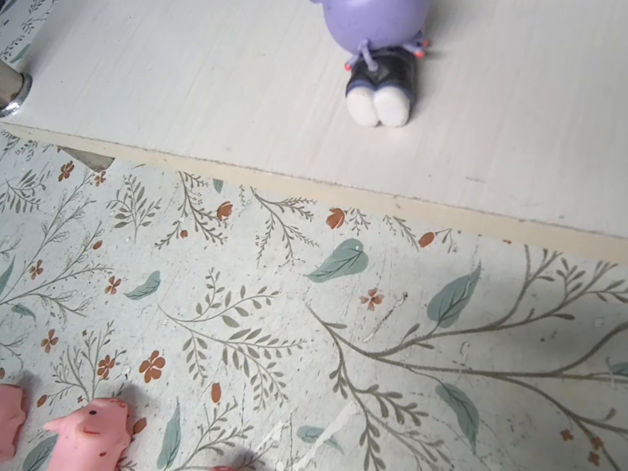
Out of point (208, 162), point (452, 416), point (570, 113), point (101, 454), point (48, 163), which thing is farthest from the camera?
point (48, 163)

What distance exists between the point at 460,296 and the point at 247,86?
128 millimetres

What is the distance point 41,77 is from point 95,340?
0.16 metres

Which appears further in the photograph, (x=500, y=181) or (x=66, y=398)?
(x=66, y=398)

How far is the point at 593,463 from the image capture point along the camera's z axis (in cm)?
13.0

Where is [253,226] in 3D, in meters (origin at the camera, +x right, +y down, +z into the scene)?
(-0.034, -0.004, 0.249)

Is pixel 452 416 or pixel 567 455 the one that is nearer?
pixel 567 455

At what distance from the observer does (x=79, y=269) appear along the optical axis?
0.30 metres

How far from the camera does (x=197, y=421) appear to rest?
0.21 metres

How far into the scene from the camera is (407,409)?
16.8cm

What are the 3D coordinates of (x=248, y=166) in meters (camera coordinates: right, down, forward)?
(-0.025, -0.025, 0.173)

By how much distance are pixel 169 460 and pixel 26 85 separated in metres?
0.23

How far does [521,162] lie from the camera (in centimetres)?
12.0

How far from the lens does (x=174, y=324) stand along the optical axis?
0.25 metres

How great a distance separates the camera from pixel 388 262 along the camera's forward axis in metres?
0.20

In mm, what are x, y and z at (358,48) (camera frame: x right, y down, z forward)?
(16, -58, 143)

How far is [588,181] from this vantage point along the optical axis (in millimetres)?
108

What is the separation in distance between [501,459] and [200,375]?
0.15 metres

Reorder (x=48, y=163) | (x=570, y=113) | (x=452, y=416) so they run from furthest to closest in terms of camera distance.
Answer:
(x=48, y=163) → (x=452, y=416) → (x=570, y=113)

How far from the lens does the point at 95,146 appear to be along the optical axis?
239mm

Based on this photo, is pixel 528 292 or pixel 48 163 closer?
pixel 528 292

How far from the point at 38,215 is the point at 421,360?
12.63 inches

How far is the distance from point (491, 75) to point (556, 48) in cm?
2.1
